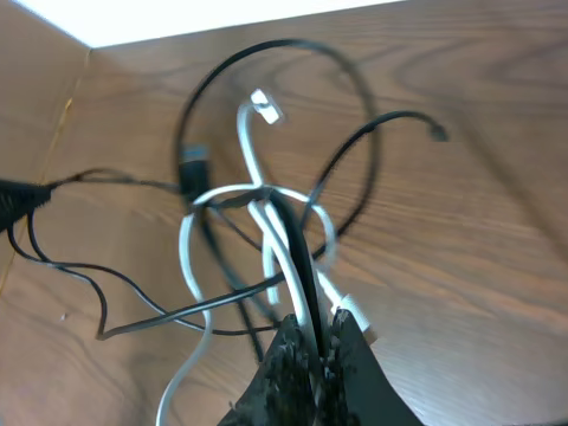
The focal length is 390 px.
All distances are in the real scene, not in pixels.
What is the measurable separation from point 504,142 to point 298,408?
388 mm

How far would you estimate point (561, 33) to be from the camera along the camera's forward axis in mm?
359

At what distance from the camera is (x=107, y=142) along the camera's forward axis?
79.3 centimetres

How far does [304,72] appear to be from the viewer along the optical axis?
0.54 metres

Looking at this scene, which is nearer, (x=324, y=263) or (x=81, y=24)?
(x=324, y=263)

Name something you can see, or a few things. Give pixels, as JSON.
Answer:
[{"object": "white cable", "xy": [185, 240]}]

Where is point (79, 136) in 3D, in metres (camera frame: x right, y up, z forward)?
(-0.445, 0.167, 0.865)

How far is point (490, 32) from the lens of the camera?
399 mm

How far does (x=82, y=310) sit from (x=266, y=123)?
471 millimetres

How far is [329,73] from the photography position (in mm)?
511

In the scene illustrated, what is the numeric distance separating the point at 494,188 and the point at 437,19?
22.1cm

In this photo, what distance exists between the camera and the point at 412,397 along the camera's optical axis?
1.176 feet

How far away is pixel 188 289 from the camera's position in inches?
22.08

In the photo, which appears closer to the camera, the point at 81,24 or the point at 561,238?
the point at 561,238

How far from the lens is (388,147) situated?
0.44 meters

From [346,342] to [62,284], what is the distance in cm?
81.4

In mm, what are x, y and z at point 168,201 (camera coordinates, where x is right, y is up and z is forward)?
(-186, 18, 636)
